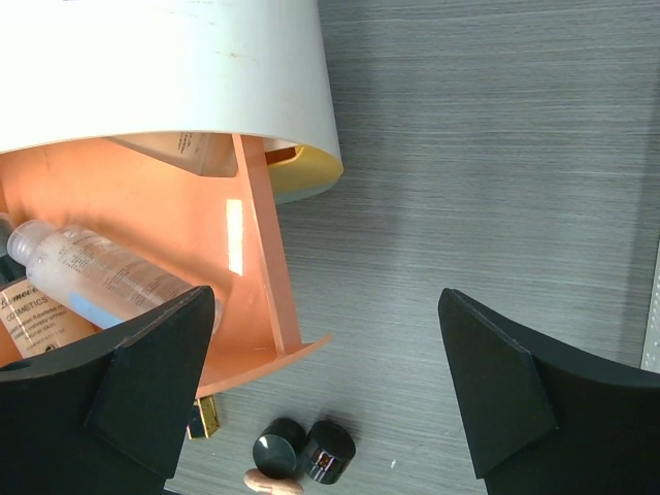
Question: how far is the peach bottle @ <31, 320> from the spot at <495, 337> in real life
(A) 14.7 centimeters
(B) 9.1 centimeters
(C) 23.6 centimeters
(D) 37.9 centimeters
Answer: C

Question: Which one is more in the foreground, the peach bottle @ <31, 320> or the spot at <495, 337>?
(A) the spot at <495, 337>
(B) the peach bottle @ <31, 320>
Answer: A

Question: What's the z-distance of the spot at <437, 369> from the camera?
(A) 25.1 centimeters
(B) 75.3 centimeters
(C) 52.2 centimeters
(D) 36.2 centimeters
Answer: D

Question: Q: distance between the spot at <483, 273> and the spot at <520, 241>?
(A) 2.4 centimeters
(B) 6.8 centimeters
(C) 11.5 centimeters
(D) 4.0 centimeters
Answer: D

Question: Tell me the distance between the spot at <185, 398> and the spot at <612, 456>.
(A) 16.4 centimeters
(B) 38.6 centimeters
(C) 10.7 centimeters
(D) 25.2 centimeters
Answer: C

